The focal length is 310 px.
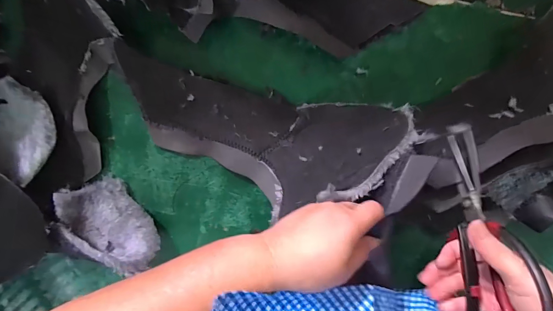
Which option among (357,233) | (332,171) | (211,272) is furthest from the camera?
(332,171)

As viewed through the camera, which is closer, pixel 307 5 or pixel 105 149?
pixel 307 5

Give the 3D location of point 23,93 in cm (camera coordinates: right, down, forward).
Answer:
(-34.8, -8.6, 42.8)

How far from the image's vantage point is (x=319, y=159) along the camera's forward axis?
406 mm

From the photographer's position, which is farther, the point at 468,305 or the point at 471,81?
the point at 471,81

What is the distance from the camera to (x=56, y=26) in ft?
1.466

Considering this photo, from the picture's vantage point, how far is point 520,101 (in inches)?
15.78

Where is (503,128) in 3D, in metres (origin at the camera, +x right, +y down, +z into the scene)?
(0.289, -0.035, 0.397)

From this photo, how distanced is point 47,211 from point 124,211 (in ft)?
0.352

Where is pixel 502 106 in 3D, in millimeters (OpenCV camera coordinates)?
(295, -64, 406)

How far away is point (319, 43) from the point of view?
1.445 ft

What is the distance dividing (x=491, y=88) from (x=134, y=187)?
54.4 cm

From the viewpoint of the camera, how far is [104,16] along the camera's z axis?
392 millimetres

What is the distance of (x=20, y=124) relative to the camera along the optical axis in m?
0.450

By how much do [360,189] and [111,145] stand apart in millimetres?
379

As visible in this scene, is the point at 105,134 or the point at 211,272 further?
the point at 105,134

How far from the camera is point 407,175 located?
1.032 ft

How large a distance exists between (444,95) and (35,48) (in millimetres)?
610

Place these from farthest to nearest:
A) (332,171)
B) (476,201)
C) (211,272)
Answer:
(332,171) → (476,201) → (211,272)

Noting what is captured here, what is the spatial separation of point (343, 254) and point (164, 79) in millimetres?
346

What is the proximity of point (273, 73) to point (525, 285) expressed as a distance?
1.219 ft

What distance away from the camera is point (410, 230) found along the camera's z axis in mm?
475

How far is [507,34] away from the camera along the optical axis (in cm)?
45.2
